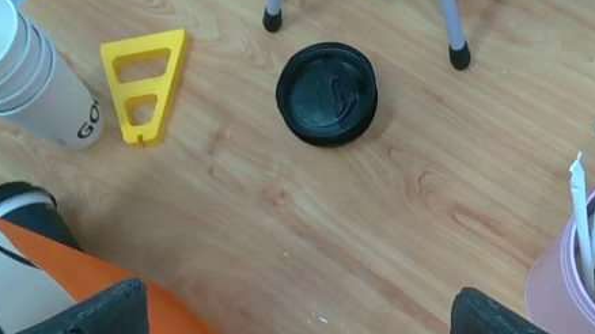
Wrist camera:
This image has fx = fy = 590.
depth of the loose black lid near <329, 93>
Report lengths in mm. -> That's 542 mm.
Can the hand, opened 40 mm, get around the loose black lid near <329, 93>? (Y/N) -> N
